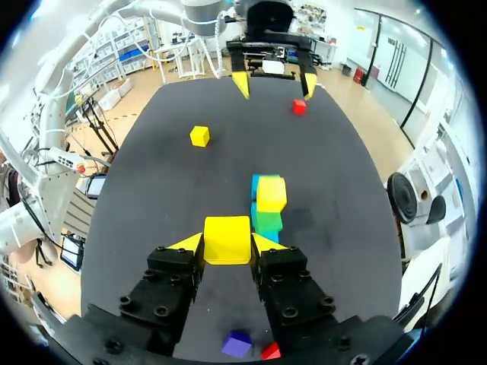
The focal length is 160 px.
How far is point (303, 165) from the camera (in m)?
0.303
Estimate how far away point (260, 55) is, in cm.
271.8
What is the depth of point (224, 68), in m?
2.561
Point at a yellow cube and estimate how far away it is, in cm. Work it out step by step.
Position in the image: (200, 133)
Opposite edges: (198, 146), (200, 126)
Size in pixels = sqrt((200 - 198)^2 + (146 - 126)^2) = 20 px
Actual size ≈ 4.2 cm
Distance from the camera = focal length * actual size / size in pixels = 160 * 4.2 / 20 = 33.6 cm
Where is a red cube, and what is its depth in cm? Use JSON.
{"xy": [298, 104], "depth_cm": 38.0}
